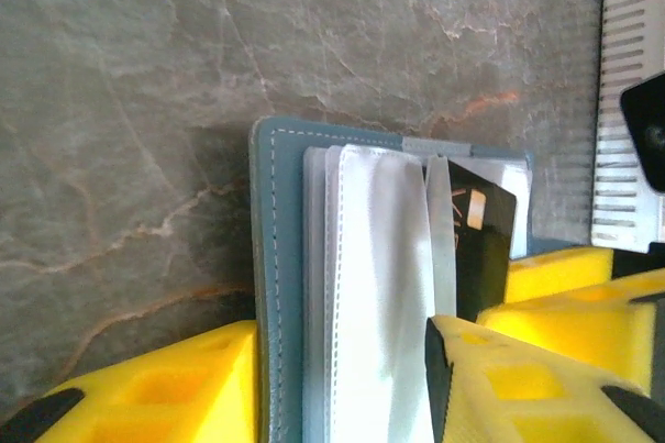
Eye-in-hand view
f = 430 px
Question: Imagine looking back at the camera from the far side of the scene. Would the wallet at (279, 141) be on your left or right compared to the black card at (481, 207)?
Answer: right

Question: If a flash went off at the camera, which object would its light reach first, the wallet at (279, 141) or the black card at (481, 207)?
Answer: the wallet

Question: Moving the black card at (481, 207) which way, left or right, would make it less off-centre in the picture?
Answer: left

